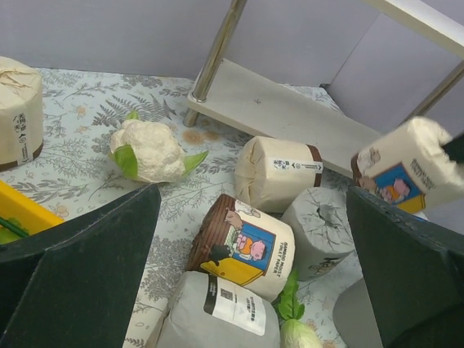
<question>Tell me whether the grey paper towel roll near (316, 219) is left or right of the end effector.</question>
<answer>right</answer>
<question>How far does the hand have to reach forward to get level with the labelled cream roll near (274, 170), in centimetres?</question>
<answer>20.9 cm</answer>
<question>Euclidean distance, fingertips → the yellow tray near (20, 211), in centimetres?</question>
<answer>31.6 cm</answer>
